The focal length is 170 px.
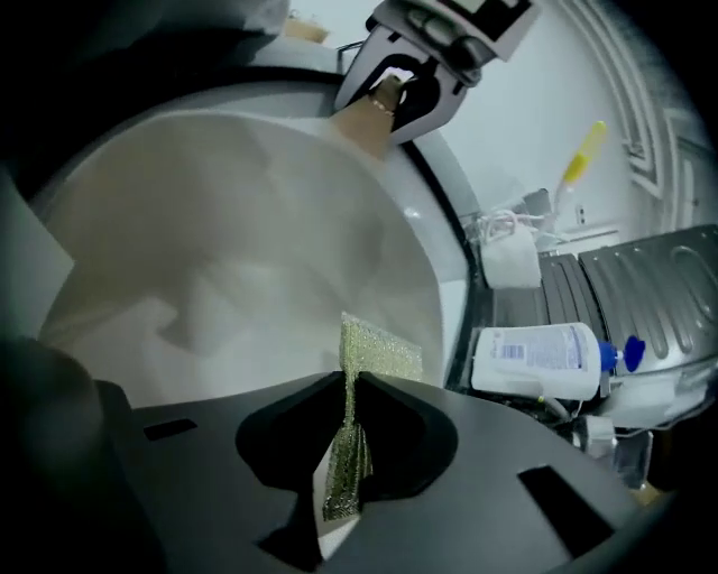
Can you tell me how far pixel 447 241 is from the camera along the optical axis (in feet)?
0.74

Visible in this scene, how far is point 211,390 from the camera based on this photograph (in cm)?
9.5

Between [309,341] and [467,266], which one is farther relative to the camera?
[467,266]

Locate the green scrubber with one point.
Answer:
(379, 350)

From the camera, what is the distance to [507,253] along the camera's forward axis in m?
0.21

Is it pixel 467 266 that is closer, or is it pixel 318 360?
pixel 318 360

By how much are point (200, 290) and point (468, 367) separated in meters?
0.27

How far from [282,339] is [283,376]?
0.111 ft

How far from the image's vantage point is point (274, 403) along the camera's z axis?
0.200 ft

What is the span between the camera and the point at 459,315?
201 mm

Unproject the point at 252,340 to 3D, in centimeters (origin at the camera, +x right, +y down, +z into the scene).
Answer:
(-8.6, 4.4, 12.5)

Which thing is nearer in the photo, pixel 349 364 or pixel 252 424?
pixel 252 424

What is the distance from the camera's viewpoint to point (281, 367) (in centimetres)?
13.5

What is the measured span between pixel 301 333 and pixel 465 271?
0.25 meters

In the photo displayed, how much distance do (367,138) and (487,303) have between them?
276 mm

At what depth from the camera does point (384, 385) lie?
0.09m

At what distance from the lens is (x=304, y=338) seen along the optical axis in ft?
0.50

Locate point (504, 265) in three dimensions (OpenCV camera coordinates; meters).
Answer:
(0.229, -0.034, 0.214)
